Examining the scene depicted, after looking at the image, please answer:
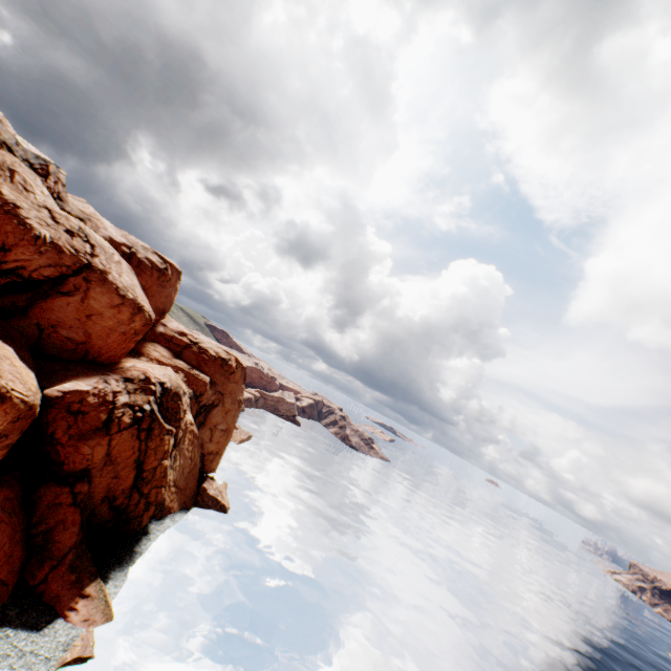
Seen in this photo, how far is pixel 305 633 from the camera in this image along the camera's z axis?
34719 millimetres

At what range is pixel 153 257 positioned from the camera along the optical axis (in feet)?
146

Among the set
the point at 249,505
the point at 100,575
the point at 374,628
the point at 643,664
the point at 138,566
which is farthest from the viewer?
the point at 643,664

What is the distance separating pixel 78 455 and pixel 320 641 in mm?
30170

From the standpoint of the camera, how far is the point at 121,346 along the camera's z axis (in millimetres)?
37031

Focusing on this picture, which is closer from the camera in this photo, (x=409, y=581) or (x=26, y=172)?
(x=26, y=172)

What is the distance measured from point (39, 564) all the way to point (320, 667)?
25991mm

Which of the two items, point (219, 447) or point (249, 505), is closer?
point (249, 505)

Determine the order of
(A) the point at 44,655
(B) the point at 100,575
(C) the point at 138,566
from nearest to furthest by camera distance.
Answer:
1. (A) the point at 44,655
2. (B) the point at 100,575
3. (C) the point at 138,566

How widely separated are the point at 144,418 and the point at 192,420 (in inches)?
578

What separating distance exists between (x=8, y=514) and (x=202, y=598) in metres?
18.6

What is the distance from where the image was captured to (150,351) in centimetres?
4797

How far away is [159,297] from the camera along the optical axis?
46375 mm

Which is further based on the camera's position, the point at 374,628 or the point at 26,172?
the point at 374,628

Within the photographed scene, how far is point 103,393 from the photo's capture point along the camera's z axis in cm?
3059

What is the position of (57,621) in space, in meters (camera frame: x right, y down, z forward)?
(-19.67, 20.18, 23.70)

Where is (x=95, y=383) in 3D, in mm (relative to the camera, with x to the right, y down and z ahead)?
(-21812, 4343, 30547)

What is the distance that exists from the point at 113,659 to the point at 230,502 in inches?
1107

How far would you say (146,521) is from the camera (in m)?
36.3

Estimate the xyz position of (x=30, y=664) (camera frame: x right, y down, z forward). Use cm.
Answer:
(-1902, 2053, 2095)

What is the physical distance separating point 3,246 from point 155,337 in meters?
23.4

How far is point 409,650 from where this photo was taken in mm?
40156

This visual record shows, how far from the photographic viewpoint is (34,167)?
34.4m
